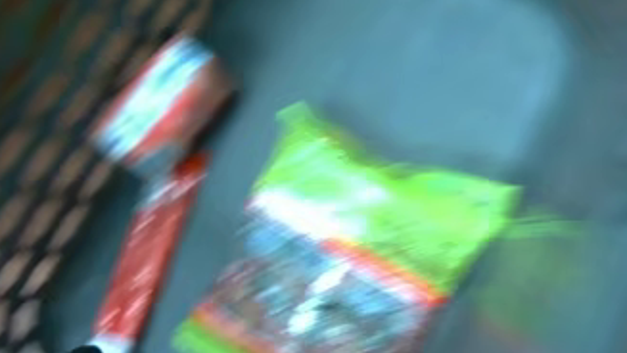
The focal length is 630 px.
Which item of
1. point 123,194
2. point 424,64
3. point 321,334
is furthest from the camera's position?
point 123,194

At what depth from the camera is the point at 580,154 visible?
1.279ft

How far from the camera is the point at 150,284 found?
41.5 cm

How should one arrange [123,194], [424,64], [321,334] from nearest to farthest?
[321,334] → [424,64] → [123,194]

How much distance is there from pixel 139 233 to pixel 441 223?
194 mm

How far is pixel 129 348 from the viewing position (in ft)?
1.35

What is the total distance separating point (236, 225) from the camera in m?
0.40

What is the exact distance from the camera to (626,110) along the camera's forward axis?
38.5 centimetres

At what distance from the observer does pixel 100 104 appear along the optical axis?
0.38 meters

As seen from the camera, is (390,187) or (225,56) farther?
(225,56)

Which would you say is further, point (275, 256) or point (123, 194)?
point (123, 194)

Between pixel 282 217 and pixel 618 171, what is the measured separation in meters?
0.22

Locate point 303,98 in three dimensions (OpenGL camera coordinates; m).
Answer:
(-0.005, 0.051, -0.412)

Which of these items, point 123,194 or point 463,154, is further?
point 123,194

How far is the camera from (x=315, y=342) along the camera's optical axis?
0.37 metres

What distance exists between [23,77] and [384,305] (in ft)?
0.73

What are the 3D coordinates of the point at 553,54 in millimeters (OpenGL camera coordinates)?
(151, 77, -372)

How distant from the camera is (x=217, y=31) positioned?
429 millimetres

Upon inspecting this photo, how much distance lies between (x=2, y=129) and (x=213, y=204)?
0.406 feet

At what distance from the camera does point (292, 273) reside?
1.239ft

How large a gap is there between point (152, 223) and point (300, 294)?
11.1 cm

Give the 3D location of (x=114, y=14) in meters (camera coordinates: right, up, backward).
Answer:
(-0.105, 0.088, -0.359)

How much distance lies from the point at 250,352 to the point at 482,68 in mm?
222
